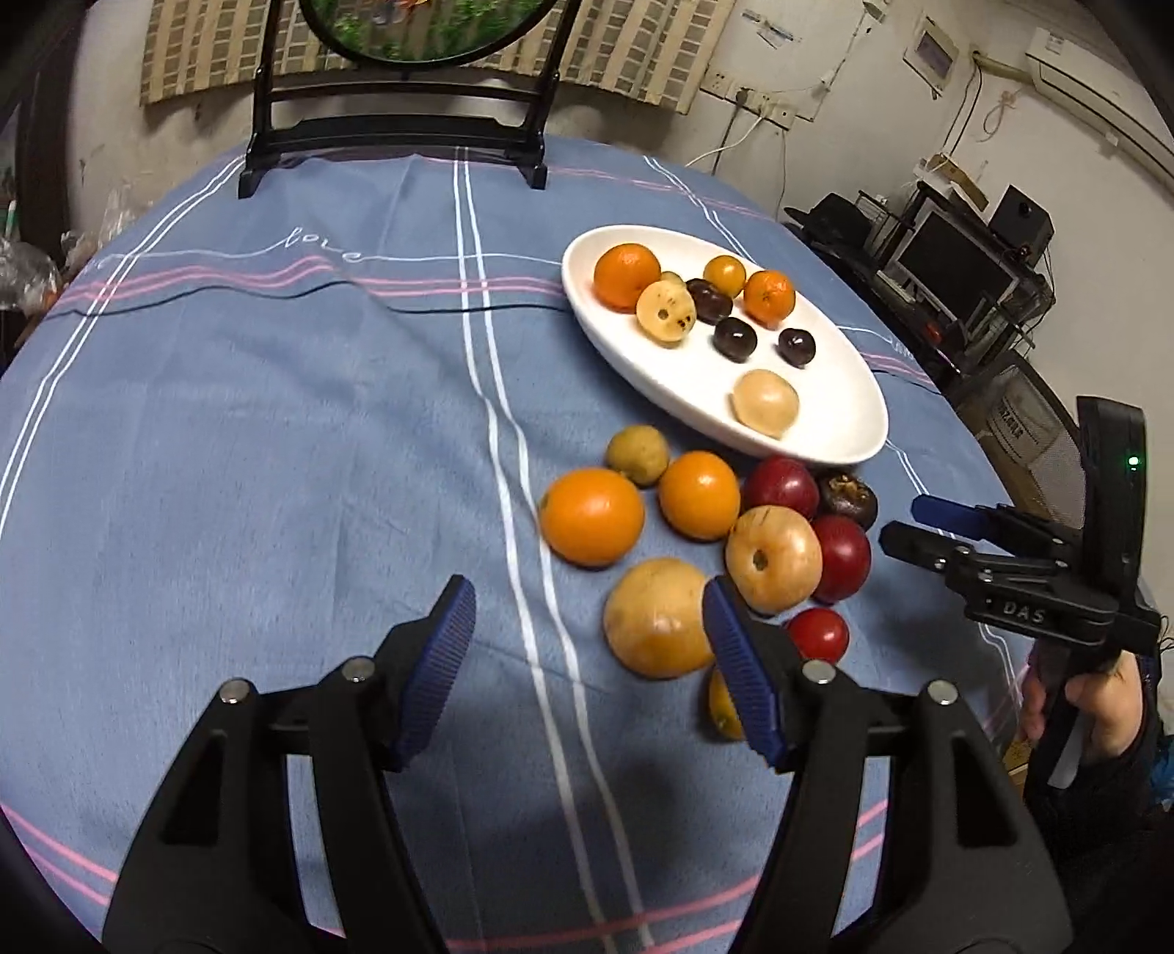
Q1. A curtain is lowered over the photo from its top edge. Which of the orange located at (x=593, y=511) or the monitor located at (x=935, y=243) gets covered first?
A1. the monitor

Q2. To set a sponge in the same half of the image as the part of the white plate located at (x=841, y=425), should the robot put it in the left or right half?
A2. right

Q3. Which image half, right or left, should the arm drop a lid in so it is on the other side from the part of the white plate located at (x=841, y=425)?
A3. left

